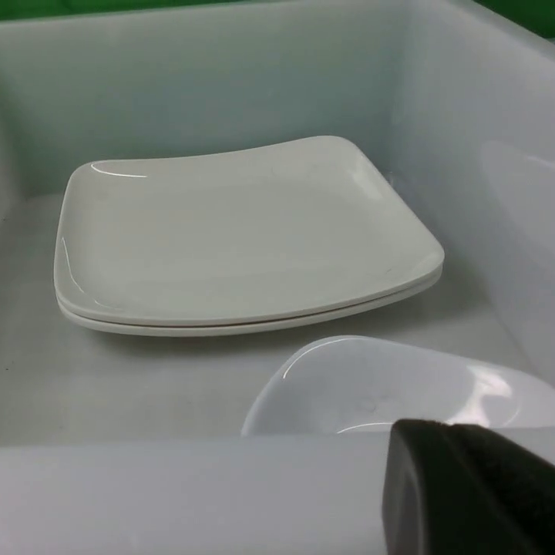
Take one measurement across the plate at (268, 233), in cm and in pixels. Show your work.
Real span ~ 23.4 cm
Edges: (56, 256), (415, 215)
Span in the image = sqrt((415 - 56)**2 + (256 - 215)**2) = 361 px
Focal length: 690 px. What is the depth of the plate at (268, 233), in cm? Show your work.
Depth = focal length * real span / span in the image = 690 * 23.4 / 361 = 44.7 cm
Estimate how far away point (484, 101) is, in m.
0.414
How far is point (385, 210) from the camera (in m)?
0.473
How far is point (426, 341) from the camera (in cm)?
38.9
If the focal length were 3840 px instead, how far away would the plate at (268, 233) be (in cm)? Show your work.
Depth = focal length * real span / span in the image = 3840 * 23.4 / 361 = 248.9 cm
